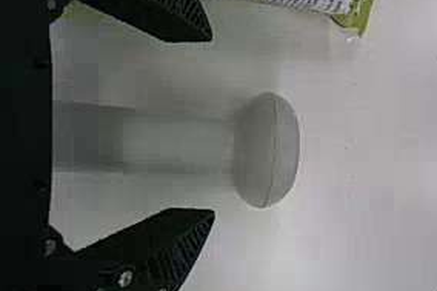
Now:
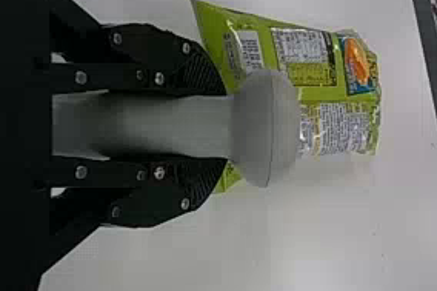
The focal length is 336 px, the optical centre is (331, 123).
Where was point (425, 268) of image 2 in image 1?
[404, 202]
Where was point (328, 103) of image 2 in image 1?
out of view
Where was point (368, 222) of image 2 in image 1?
[340, 131]
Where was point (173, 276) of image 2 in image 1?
out of view
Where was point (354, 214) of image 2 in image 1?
[321, 116]
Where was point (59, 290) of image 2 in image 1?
out of view
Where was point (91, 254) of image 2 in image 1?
out of view
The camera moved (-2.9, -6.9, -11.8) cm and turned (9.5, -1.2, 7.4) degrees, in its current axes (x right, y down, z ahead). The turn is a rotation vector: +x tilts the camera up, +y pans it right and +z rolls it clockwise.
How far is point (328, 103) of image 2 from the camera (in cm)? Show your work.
Match in image 1: out of view, so can't triangulate
Depth ≈ 33.0 cm
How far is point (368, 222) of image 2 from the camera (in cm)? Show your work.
Match in image 1: (340, 131)
Lens distortion: small
With the camera's turn undone = (340, 131) rotated by (-9.5, 1.2, -7.4) degrees = (352, 186)
Parallax in y = 186 - 222 = -36 px
Pixels from centre = 186 - 123 = 63 px
Depth = (focal length * move down - pixels from centre * move ahead) / parallax = (336 * (-6.9) - 63 * (-11.8)) / (-36) = (-2318.4 - (-743.4)) / (-36) = -1575 / (-36) = 43.8 cm
